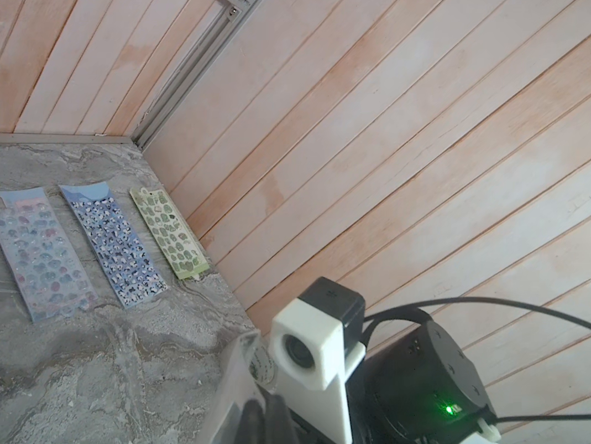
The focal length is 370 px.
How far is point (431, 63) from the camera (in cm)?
62.2
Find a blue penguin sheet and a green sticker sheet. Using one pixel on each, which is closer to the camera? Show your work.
Blue penguin sheet: pixel (132, 274), depth ≈ 60.0 cm
Green sticker sheet: pixel (176, 239), depth ≈ 72.6 cm
Comparison: 60.0 < 72.6
Closer: blue penguin sheet
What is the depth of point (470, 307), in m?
0.650
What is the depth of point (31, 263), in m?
0.490
